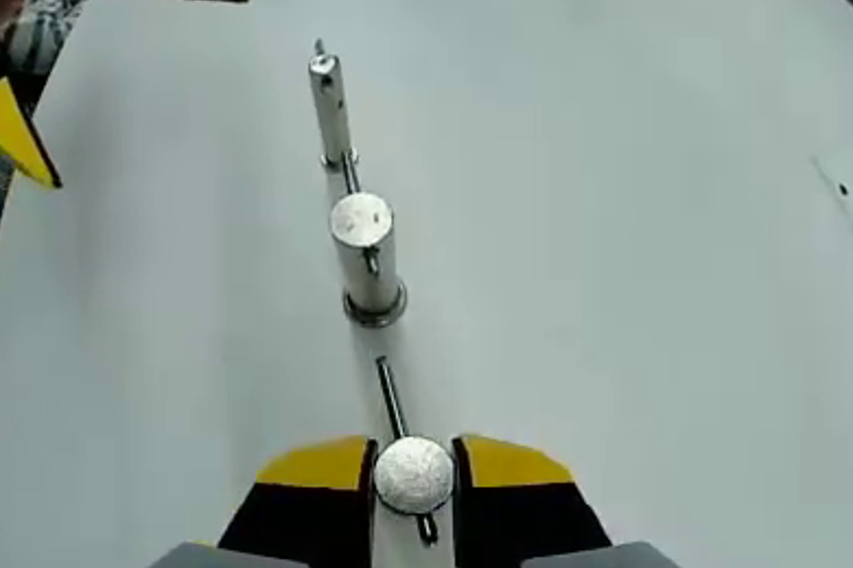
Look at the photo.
- I'd like the distance from the camera to the metal pin @ (364, 223). [mm] Answer in a sentence.
- That's 138 mm.
- The metal pin @ (364, 223): how wide, in mm? Tell me briefly.
- Approximately 18 mm.
